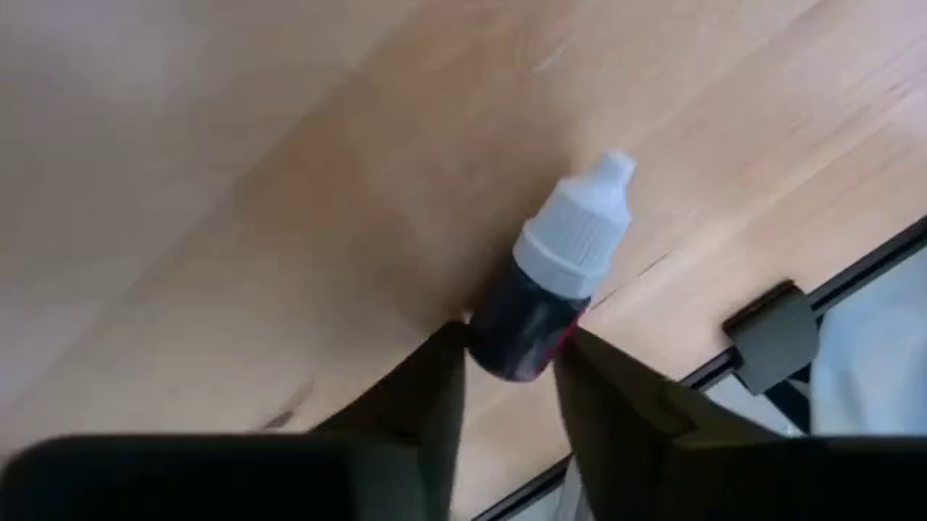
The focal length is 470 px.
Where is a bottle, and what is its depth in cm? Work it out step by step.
Pixel: (529, 311)
Opposite edges: (494, 372), (622, 152)
Apparent size = sqrt((622 - 494)**2 + (372 - 152)**2) = 255 px
Physical size ~ 4.7 cm
Distance = focal length * physical size / apparent size = 470 * 4.7 / 255 = 8.7 cm
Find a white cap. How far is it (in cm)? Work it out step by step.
Pixel: (571, 236)
Opposite edges: (547, 290), (610, 152)
Apparent size = sqrt((610 - 547)**2 + (290 - 152)**2) = 152 px
Physical size ~ 2.6 cm
Distance = focal length * physical size / apparent size = 470 * 2.6 / 152 = 8.0 cm
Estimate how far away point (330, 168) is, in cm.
6.9
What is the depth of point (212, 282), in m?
0.073
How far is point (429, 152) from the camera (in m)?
0.072
